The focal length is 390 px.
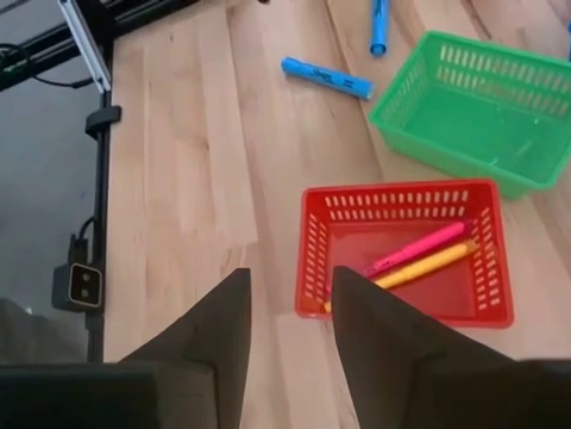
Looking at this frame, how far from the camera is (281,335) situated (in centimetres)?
36.1

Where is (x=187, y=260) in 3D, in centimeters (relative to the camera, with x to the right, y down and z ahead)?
(-10.9, 5.1, 41.8)

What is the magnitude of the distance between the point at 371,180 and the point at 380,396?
0.334 metres

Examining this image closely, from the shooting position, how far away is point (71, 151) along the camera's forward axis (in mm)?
1755

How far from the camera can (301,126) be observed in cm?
44.3

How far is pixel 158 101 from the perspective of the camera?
52.4cm

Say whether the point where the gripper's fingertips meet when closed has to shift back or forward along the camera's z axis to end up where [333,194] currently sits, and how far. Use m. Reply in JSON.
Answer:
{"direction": "forward", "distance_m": 0.236}

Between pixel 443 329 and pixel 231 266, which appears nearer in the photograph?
pixel 443 329

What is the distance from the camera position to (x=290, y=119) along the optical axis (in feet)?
1.479

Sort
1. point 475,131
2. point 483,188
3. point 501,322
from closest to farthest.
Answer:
1. point 501,322
2. point 483,188
3. point 475,131

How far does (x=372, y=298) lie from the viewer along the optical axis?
0.085m

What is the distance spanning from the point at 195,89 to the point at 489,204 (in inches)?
15.04

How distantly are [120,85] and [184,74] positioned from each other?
112 millimetres

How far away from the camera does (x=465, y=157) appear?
1.046ft

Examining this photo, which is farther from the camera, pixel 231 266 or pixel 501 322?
pixel 231 266

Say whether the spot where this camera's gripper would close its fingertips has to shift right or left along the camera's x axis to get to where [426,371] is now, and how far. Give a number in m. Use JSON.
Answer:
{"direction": "right", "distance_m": 0.019}

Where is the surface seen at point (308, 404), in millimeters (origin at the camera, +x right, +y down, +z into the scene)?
(20, 164, 333)

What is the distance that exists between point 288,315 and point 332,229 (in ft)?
0.306

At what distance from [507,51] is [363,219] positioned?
0.189m

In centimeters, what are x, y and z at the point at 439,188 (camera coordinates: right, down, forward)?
(12.3, -2.1, 31.9)

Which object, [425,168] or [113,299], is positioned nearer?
[425,168]

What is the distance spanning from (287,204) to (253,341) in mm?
143

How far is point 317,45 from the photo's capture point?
482 millimetres

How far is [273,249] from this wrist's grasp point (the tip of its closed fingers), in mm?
287

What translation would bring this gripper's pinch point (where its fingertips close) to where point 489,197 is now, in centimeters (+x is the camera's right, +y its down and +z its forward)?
(15.3, -3.2, 19.5)

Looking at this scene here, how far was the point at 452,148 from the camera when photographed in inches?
15.09

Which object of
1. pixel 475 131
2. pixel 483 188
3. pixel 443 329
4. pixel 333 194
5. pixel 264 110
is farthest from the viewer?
pixel 264 110
